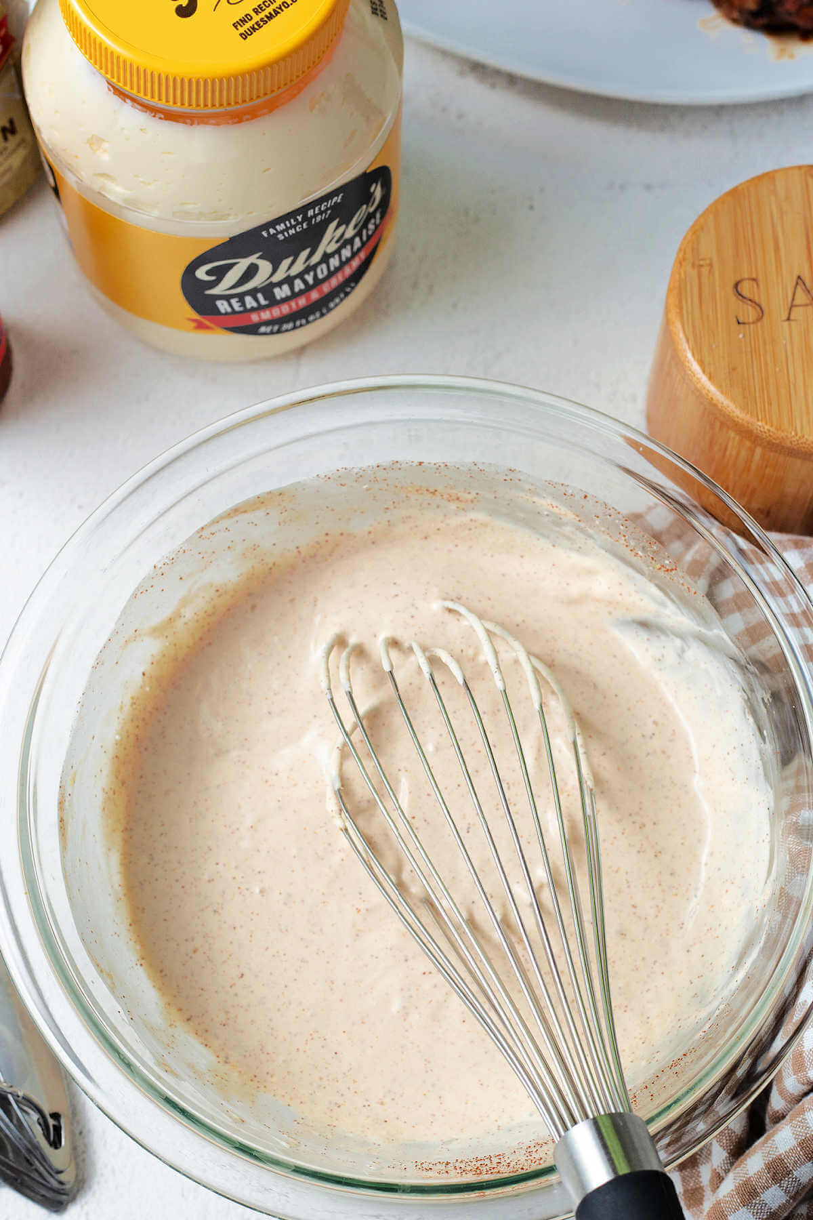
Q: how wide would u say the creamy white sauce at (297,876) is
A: 18.2 cm
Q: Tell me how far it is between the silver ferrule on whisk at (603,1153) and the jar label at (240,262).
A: 25.0 cm
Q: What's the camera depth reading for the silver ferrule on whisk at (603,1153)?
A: 42.5 cm
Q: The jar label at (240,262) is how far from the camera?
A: 51.0 cm
